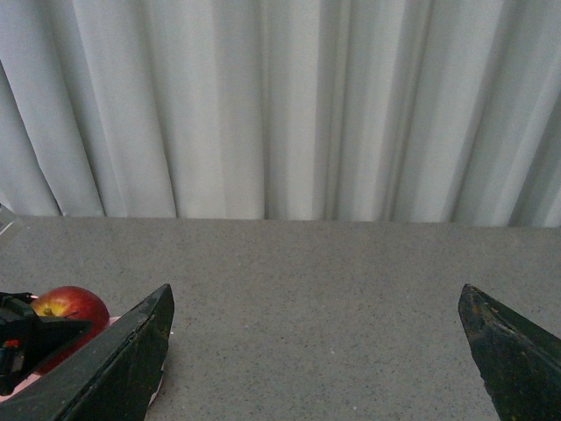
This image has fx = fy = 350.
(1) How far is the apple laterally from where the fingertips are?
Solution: Measured left/right from the fingertips, the apple sits 203 millimetres left.
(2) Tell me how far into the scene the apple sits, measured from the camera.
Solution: The distance between the lens and the apple is 310 millimetres.
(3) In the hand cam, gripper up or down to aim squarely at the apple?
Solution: From the wrist cam's viewpoint, getting the tool on the apple means going down.
